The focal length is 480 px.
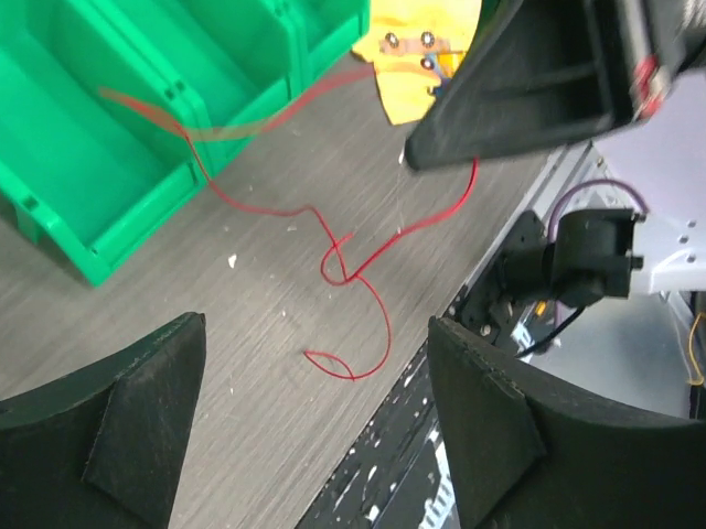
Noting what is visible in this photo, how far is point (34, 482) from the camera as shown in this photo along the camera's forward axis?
0.059m

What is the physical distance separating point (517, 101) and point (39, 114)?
0.323 m

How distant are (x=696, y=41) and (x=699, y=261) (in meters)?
0.267

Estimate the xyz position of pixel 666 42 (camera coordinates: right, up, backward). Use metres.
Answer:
(0.118, 0.084, -0.186)

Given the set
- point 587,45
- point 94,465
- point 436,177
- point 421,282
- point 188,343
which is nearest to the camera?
point 94,465

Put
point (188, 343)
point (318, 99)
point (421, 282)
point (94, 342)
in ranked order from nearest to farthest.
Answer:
point (188, 343) < point (94, 342) < point (318, 99) < point (421, 282)

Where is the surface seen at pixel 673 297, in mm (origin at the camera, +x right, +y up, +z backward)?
(511, -52, -788)

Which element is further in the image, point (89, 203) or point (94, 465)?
point (89, 203)

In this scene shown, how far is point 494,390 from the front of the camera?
0.093 m

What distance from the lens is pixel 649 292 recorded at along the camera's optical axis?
444mm

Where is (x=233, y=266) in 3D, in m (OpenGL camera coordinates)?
(-0.100, -0.001, -0.391)

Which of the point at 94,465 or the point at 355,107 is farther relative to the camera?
the point at 355,107

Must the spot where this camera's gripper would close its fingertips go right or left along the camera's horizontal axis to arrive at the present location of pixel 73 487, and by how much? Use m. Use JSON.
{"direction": "left", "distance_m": 0.030}

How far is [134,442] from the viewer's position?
9.0cm

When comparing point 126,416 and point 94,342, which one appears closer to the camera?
point 126,416

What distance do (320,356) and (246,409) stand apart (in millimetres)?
80

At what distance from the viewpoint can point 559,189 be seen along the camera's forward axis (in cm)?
67.0

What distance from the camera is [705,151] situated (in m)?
0.660

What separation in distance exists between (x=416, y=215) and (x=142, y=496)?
0.448 meters

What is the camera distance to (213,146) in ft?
1.137

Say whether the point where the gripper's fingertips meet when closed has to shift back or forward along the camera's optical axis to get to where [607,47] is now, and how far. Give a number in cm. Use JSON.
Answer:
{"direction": "forward", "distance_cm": 4.2}

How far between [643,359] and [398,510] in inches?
18.69

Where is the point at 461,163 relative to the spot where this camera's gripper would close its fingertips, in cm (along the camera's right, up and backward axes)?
(5.5, 5.9, -4.6)

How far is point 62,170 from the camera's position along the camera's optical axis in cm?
33.0

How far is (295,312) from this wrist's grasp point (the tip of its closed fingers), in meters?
0.271

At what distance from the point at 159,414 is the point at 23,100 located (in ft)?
1.075

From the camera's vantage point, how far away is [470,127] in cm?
19.7
